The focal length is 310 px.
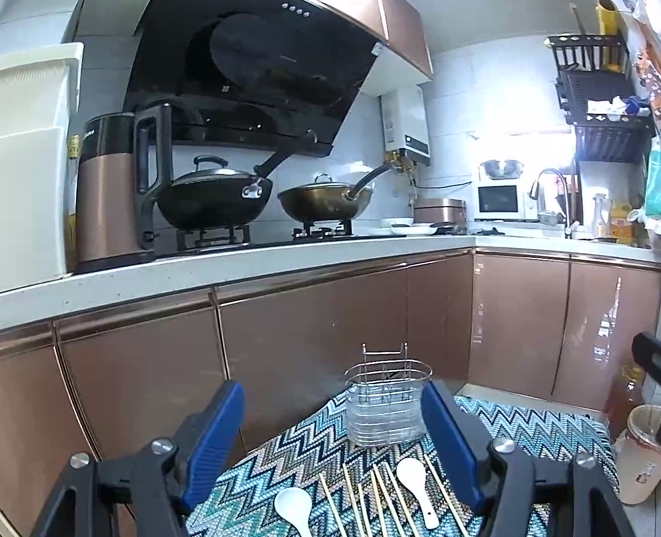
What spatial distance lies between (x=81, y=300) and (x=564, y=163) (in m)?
2.035

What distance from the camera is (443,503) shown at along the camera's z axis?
1.019 feet

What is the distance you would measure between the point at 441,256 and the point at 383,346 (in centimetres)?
41.5

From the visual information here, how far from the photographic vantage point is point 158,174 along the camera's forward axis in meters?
0.402

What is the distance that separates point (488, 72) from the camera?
150.9 cm

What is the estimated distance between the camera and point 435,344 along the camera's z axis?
1028 millimetres

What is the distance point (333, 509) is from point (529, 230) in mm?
1730

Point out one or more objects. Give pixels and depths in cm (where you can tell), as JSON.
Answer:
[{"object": "zigzag cloth", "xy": [287, 466], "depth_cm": 41.8}, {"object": "plastic jar", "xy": [643, 455]}, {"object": "kettle", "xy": [116, 189], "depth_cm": 38.1}, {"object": "wire utensil holder", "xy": [387, 400]}, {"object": "oil bottle", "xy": [626, 394]}]

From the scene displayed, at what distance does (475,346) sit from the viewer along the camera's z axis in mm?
1300

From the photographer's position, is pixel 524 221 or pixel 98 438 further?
pixel 524 221

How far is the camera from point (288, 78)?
864mm

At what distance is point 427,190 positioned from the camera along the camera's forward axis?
1.929 metres

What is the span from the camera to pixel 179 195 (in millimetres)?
630

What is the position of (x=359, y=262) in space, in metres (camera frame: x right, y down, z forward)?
(0.067, -0.013, 0.705)

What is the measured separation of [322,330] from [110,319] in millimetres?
414

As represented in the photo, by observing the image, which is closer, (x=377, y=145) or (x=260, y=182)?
(x=260, y=182)

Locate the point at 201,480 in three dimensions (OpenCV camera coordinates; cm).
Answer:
(-3.8, 5.9, 6.7)
